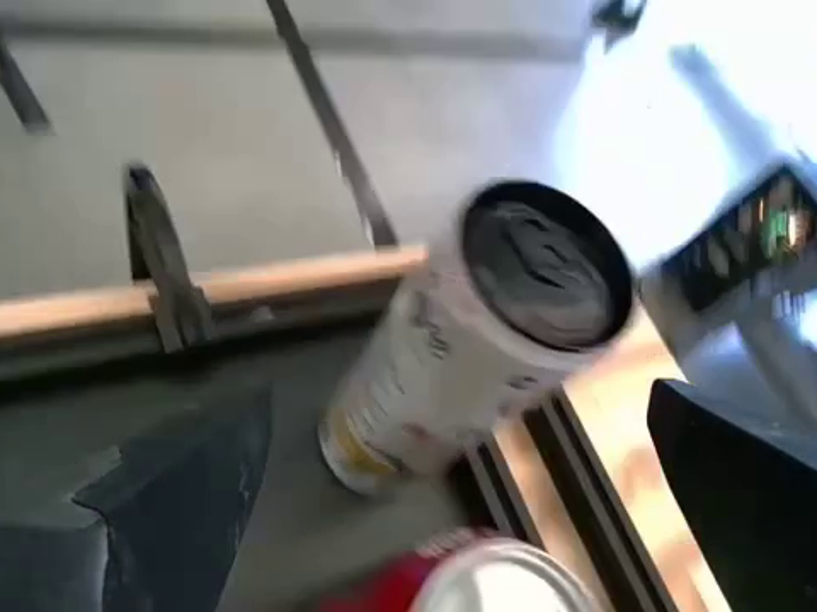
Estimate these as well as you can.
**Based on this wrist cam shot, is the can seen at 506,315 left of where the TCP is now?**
no

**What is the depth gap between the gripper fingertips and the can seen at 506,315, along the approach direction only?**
Roughly 1.9 in ahead of the tips.

